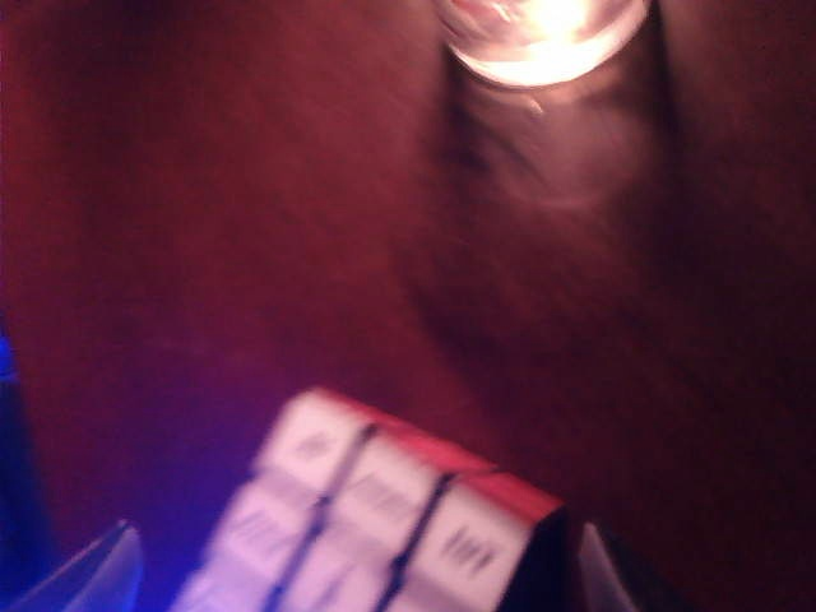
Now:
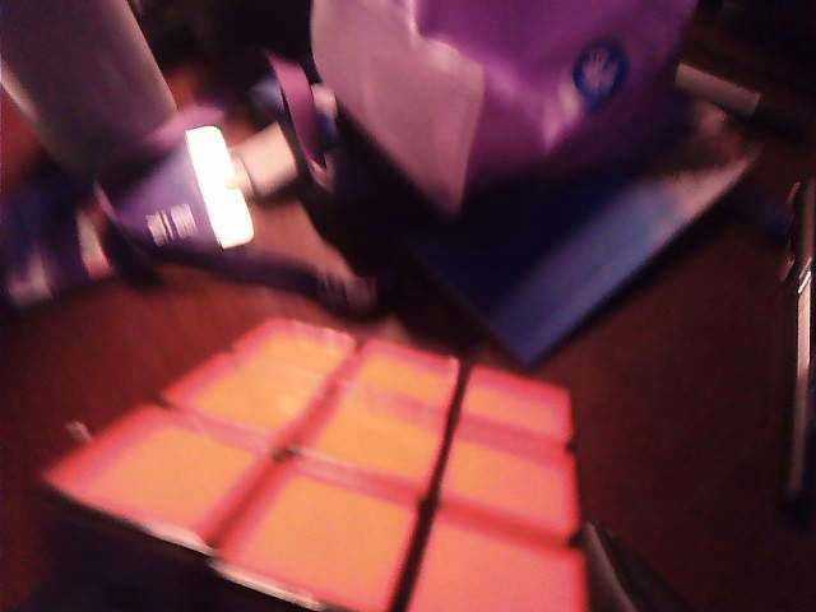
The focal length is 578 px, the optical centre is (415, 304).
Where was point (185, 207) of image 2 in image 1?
out of view
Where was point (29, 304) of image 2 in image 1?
out of view
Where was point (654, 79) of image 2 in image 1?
out of view
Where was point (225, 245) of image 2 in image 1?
out of view
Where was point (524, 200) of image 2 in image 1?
out of view
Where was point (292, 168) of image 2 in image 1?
out of view
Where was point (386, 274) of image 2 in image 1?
out of view
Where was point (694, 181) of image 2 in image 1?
out of view
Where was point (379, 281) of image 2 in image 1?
out of view
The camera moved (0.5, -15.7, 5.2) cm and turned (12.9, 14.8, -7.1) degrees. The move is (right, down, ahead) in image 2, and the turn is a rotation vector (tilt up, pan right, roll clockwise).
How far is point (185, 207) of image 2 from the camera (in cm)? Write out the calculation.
Match in image 1: out of view, so can't triangulate
Depth: about 26.1 cm
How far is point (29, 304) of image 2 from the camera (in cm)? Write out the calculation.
Match in image 1: out of view, so can't triangulate
Depth: about 24.7 cm
